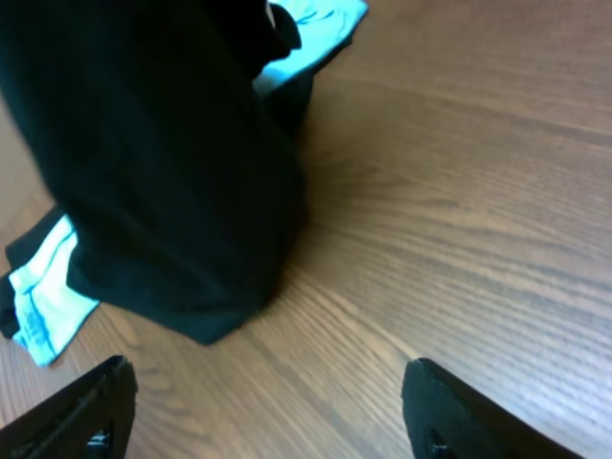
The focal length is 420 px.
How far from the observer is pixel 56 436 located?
0.058m

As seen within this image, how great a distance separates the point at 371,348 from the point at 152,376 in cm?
22.7

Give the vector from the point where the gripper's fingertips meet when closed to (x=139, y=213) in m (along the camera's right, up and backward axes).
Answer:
(-0.097, 0.045, -0.161)

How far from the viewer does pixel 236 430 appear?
34.2 cm

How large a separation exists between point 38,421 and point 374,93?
1.436 feet

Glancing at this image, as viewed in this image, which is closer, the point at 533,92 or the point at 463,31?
the point at 533,92

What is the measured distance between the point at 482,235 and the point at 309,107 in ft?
0.815

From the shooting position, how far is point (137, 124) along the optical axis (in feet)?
0.703

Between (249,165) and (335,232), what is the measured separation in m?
0.124

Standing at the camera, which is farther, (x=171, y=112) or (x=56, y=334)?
(x=56, y=334)

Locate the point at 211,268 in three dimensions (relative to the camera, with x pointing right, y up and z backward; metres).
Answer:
(-0.073, -0.030, -0.313)

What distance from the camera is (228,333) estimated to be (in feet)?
1.270

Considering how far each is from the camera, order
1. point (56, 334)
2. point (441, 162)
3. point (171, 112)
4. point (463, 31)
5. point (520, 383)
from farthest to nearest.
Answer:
point (56, 334) > point (463, 31) > point (441, 162) > point (520, 383) > point (171, 112)

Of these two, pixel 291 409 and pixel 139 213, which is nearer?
pixel 139 213

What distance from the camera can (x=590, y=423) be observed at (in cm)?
25.4

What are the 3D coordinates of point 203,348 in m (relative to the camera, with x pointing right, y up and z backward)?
(-0.100, -0.116, -0.394)

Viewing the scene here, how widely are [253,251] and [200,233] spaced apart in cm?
5.7

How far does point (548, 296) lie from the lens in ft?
0.960

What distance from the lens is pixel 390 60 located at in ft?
1.500

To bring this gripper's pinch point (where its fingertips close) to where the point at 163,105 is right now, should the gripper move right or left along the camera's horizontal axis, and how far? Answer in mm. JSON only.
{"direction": "left", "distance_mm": 69}

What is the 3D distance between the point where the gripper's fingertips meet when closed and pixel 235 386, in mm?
291

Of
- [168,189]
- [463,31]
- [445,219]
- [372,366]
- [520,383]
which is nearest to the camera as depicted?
[168,189]

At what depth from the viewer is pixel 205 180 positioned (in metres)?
0.265

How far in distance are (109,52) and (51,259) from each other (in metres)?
0.472

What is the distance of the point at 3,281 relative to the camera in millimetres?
582

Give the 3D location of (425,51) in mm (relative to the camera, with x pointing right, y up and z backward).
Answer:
(123, 186, -442)

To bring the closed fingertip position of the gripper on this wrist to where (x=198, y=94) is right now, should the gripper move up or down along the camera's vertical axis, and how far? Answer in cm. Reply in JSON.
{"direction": "up", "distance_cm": 11.4}
